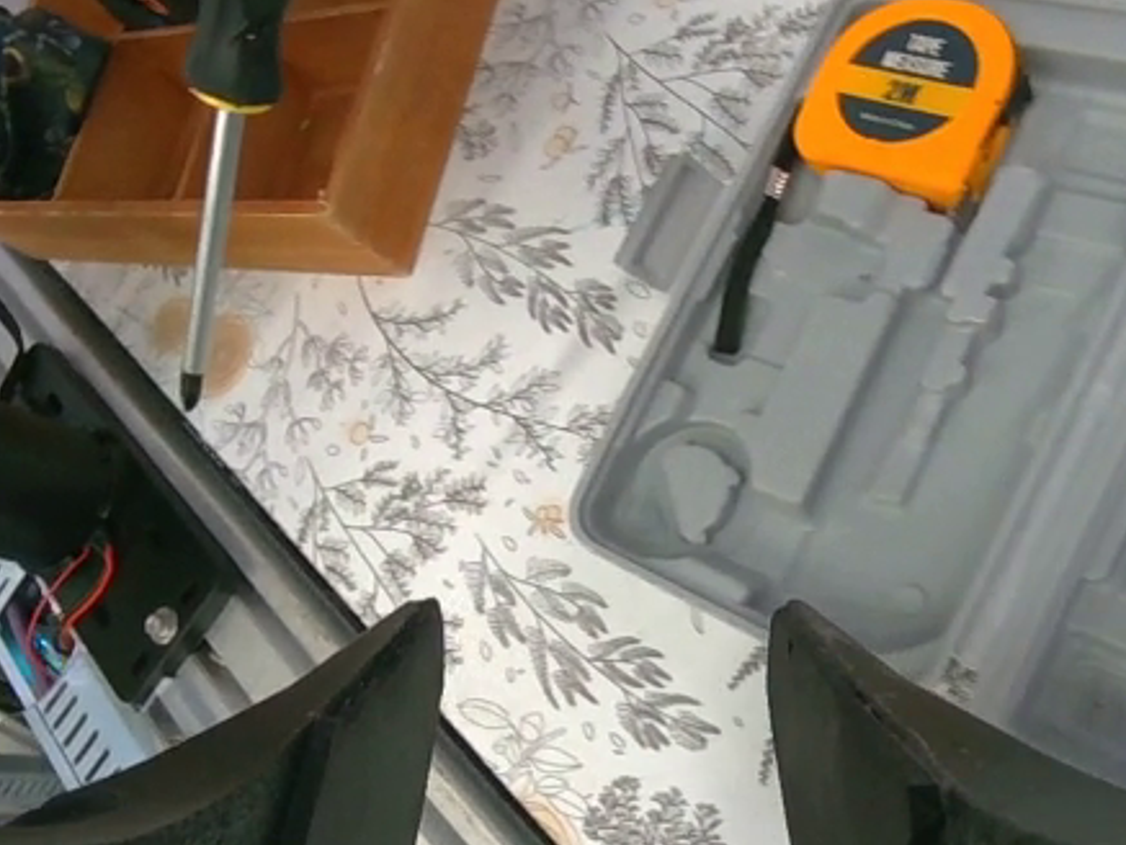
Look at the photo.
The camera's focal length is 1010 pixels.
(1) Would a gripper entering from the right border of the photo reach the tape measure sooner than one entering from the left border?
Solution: Yes
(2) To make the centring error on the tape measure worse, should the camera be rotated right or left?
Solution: Left
